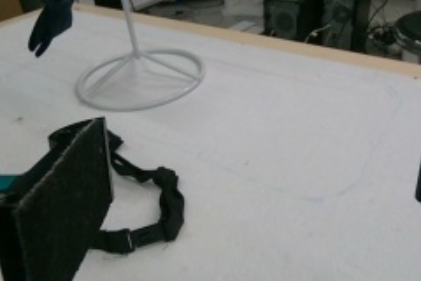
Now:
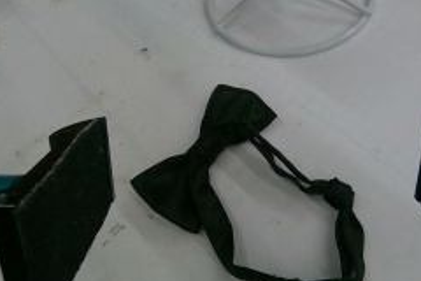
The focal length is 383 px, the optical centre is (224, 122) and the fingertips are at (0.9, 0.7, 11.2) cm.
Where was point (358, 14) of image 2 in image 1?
[192, 80]
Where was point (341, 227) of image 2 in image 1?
[163, 195]
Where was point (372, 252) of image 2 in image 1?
[192, 212]
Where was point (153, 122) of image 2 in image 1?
[19, 162]
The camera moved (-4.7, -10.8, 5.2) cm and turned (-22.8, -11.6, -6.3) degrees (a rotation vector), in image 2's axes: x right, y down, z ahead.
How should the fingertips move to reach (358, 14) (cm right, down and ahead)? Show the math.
Same point in image 1: (192, 80)
Lens distortion: small
Without the rotation = (192, 80) rotated by (22.8, 11.6, 6.3) degrees = (287, -91)
Disparity in y = -91 − 14 = -105 px
Pixels from centre = -91 − 122 = -213 px
Depth = (focal length × move down − pixels from centre × move ahead) / disparity = (383 × (-10.8) − (-213) × 5.2) / (-105) = (-4136.4 − (-1107.6)) / (-105) = -3028.8 / (-105) = 28.8 cm
Right of the camera = (x − centre x) × depth / focal length = (358 − 224) × 28.8 / 383 = 10.1 cm
Down from the camera = (y − centre y) × depth / focal length = (14 − 122) × 28.8 / 383 = -8.1 cm
From the fingertips = (right, down, depth) − fingertips = (10.1, -8.1, 28.8) − (0.9, 0.7, 11.2) = (9.2, -8.8, 17.6) cm
If I closed now, would that point be between the fingertips? no
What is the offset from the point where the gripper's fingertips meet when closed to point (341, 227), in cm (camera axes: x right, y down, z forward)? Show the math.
Same point in image 1: (163, 195)
Lens distortion: small
Without the rotation = (163, 195) rotated by (22.8, 11.6, 6.3) degrees = (243, 38)
Disparity in y = 38 − 227 = -189 px
Pixels from centre = 38 − 122 = -84 px
Depth = (focal length × move down − pixels from centre × move ahead) / disparity = (383 × (-10.8) − (-84) × 5.2) / (-189) = (-4136.4 − (-436.8)) / (-189) = -3699.6 / (-189) = 19.6 cm
Right of the camera = (x − centre x) × depth / focal length = (341 − 224) × 19.6 / 383 = 6.0 cm
Down from the camera = (y − centre y) × depth / focal length = (227 − 122) × 19.6 / 383 = 5.4 cm
From the fingertips = (right, down, depth) − fingertips = (6.0, 5.4, 19.6) − (0.9, 0.7, 11.2) = (5.1, 4.7, 8.4) cm
If I closed now, would that point be between the fingertips? no
